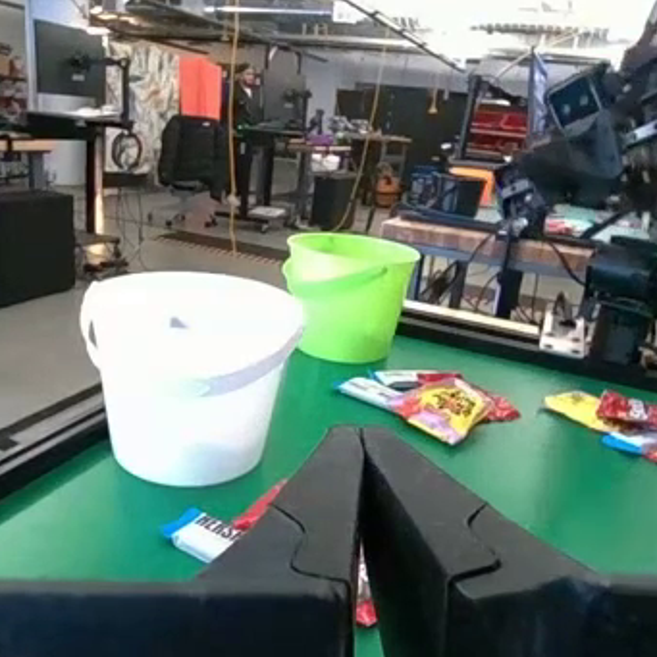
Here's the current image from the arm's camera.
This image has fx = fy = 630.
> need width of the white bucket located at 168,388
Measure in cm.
Approximately 11.5 centimetres.
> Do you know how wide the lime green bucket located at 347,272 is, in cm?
Approximately 12.5 centimetres.
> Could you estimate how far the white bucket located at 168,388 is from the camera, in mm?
Approximately 382 millimetres.
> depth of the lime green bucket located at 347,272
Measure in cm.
Approximately 63.4 centimetres.
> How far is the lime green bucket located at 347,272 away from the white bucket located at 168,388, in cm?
Approximately 30.0 centimetres.
